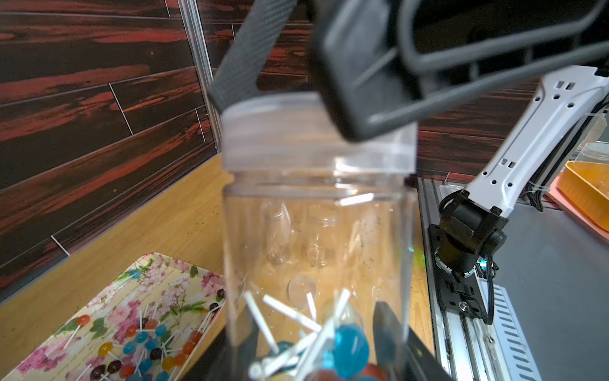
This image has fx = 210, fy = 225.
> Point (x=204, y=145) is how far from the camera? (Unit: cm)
75.2
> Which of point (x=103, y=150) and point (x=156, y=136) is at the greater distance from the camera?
point (x=156, y=136)
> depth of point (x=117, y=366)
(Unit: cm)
29.2
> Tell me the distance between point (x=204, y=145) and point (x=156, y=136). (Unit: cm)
17.9
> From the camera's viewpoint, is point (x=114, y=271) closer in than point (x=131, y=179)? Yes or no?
yes
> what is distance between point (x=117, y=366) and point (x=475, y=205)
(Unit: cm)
56.9
